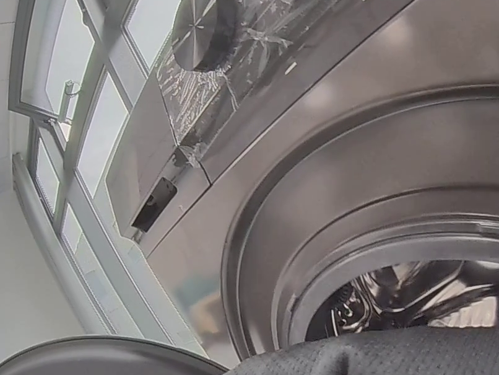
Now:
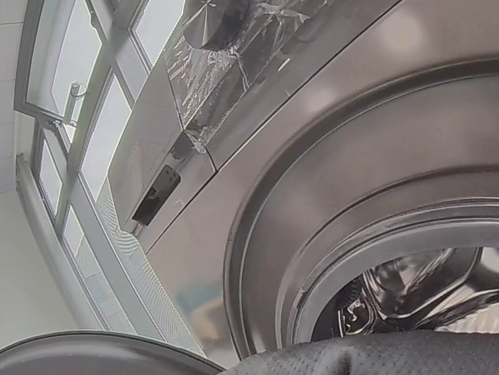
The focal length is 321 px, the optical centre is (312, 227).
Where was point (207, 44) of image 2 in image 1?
[196, 66]
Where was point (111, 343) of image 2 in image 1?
[116, 347]
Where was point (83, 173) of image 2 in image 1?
[79, 171]
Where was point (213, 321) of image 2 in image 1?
[212, 315]
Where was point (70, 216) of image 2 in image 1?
[68, 214]
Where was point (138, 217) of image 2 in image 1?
[137, 224]
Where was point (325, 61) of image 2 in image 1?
[309, 85]
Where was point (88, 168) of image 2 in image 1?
[85, 165]
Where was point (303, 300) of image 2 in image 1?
[296, 304]
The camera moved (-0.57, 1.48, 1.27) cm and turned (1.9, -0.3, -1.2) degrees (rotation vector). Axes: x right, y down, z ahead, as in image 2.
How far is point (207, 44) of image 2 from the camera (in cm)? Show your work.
Same point in image 1: (196, 66)
Lens distortion: too large to triangulate
Depth ≈ 17.9 cm
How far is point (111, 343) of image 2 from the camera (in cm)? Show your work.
Same point in image 1: (116, 347)
Lens distortion: too large to triangulate
Depth ≈ 26.8 cm
